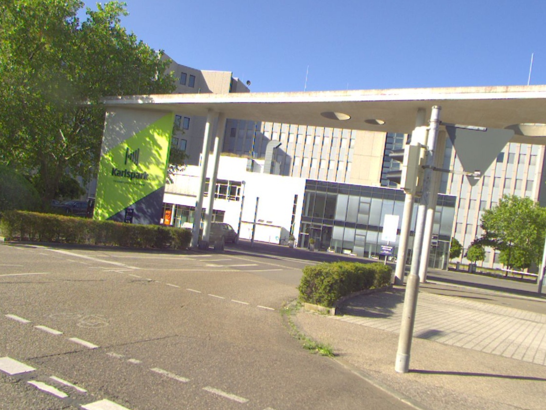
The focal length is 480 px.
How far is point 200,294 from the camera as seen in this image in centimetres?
1132

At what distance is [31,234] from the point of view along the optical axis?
1821 cm

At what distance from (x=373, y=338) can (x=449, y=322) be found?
4.77 meters

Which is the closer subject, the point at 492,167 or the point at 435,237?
the point at 492,167

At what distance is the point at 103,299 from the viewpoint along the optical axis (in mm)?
8773

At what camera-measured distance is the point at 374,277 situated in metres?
16.9

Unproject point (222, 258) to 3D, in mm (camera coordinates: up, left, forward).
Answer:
(-2598, 2521, 24067)

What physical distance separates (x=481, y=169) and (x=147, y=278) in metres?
9.15

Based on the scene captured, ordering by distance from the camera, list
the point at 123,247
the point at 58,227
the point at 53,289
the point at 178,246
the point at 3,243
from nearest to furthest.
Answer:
the point at 53,289 < the point at 3,243 < the point at 58,227 < the point at 123,247 < the point at 178,246

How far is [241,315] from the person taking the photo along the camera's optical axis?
913 cm

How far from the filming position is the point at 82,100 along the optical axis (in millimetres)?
32778

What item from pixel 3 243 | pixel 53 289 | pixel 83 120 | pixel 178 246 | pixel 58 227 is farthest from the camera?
pixel 83 120

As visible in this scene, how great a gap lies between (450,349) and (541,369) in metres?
1.35

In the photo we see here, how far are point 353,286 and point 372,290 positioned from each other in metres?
2.96

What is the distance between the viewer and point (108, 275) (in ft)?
40.0

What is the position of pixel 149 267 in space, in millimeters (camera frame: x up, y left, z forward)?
(-2007, 4086, 15895)

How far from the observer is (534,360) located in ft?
27.1

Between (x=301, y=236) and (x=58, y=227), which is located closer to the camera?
(x=58, y=227)

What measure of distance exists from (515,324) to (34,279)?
12942 mm

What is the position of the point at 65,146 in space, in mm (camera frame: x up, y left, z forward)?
(4049, 15113, 35581)

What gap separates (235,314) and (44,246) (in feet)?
40.1

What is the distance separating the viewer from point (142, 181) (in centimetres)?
3080

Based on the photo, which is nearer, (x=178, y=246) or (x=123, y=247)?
(x=123, y=247)
